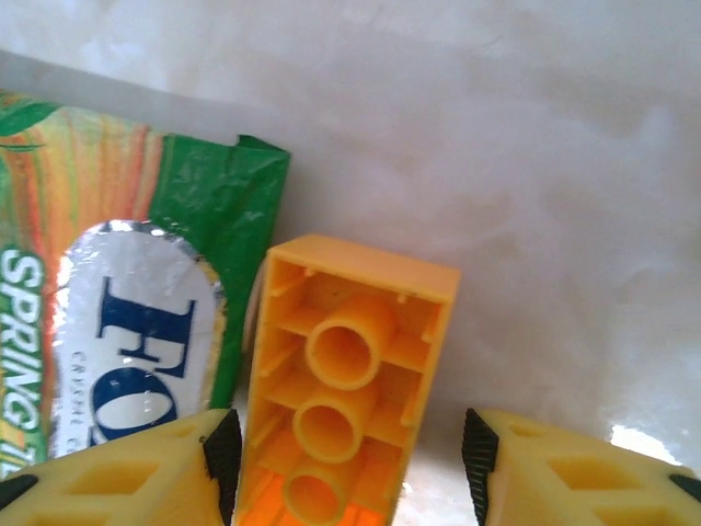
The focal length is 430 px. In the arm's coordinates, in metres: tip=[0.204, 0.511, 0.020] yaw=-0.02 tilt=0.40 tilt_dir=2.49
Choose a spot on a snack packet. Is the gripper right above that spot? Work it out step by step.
Snack packet: pixel (110, 318)
Spot straight below the gripper: (353, 430)
Gap right in the picture ≈ -0.048 m
Gap up in the picture ≈ 0.026 m
Picture right, in the arm's axes = (cos(yaw), sin(yaw)) = (cos(-0.02), sin(-0.02)) = (1.000, -0.020)
Picture up, in the arm's axes = (-sin(yaw), cos(yaw)) = (0.020, 1.000)
Move = gap right × picture right + gap up × picture up = -0.048 × (1.000, -0.020) + 0.026 × (0.020, 1.000) = (-0.047, 0.027) m
Target = tip + move = (0.204, 0.511) + (-0.047, 0.027) = (0.157, 0.538) m
Length of the move = √((-0.047)² + 0.027²) = 0.054 m
Lined up (within 0.02 m)? 0.054 ≥ 0.02, so no
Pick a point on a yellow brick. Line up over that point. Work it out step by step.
Yellow brick: pixel (351, 351)
Spot straight below the gripper: (353, 430)
Gap right in the picture ≈ 0.002 m
Gap up in the picture ≈ 0.022 m
Picture right, in the arm's axes = (cos(yaw), sin(yaw)) = (cos(-0.02), sin(-0.02)) = (1.000, -0.020)
Picture up, in the arm's axes = (-sin(yaw), cos(yaw)) = (0.020, 1.000)
Move = gap right × picture right + gap up × picture up = 0.002 × (1.000, -0.020) + 0.022 × (0.020, 1.000) = (0.002, 0.022) m
Target = tip + move = (0.204, 0.511) + (0.002, 0.022) = (0.206, 0.533) m
Length of the move = √(0.002² + 0.022²) = 0.022 m
Lined up already (within 0.02 m)? 0.022 ≥ 0.02, so no
